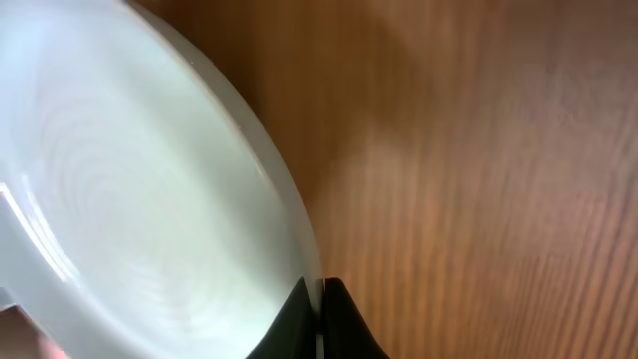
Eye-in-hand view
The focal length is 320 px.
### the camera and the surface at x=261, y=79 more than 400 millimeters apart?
no

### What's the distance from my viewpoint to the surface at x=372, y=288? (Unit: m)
~0.220 meters

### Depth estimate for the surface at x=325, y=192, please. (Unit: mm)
~200 millimeters

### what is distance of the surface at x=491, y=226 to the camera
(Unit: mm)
~187 millimeters

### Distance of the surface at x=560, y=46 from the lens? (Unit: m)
~0.148 meters

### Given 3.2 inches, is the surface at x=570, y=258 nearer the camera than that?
no

